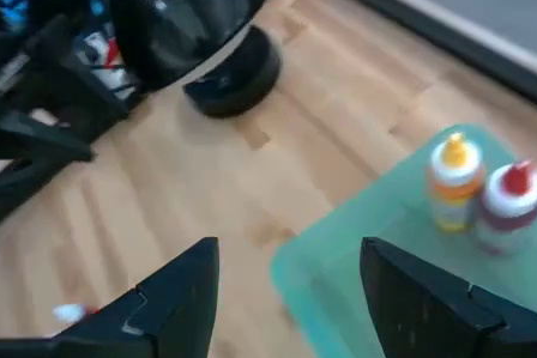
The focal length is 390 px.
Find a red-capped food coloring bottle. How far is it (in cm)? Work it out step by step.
Pixel: (508, 204)
Edge pixels: (482, 193), (535, 219)
Size in pixels = sqrt((535 - 482)**2 + (219 - 193)**2) = 59 px
Actual size ~ 3.3 cm
Distance = focal length * actual size / size in pixels = 390 * 3.3 / 59 = 21.8 cm
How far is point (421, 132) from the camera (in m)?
0.361
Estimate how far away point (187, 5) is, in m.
0.248
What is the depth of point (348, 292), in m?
0.327
